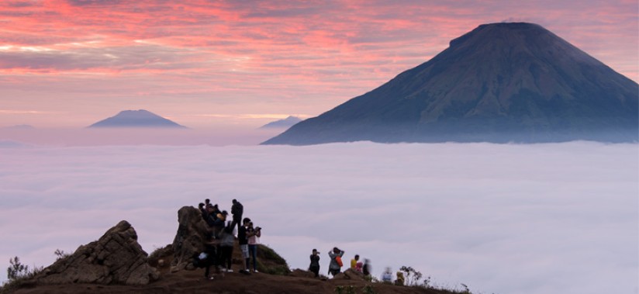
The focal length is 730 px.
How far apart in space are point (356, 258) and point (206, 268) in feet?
29.3

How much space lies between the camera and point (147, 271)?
26.6 meters

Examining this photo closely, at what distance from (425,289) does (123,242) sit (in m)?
12.0

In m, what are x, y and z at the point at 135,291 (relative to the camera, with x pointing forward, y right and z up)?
(24.94, -6.26, -4.90)

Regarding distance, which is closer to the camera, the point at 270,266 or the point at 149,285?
the point at 149,285

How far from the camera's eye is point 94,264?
26.4 m

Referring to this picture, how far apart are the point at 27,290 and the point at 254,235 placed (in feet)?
26.6

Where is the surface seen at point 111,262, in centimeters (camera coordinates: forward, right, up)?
(2653, -753, -418)

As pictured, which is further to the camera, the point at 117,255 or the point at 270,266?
the point at 270,266

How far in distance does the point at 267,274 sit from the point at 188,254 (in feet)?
11.4

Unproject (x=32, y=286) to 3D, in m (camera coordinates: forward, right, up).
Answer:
(25.34, -9.90, -4.82)

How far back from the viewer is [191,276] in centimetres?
2772

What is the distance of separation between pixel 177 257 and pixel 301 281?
20.1 ft

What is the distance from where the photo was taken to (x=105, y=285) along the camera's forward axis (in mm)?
25641

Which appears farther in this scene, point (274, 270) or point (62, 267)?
point (274, 270)

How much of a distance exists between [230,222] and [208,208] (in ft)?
14.5

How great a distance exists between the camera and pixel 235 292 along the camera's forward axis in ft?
84.3

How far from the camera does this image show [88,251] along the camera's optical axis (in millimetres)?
26391

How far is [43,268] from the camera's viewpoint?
27594mm

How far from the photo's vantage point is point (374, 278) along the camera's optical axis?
3312cm

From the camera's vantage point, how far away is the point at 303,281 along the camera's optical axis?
1099 inches
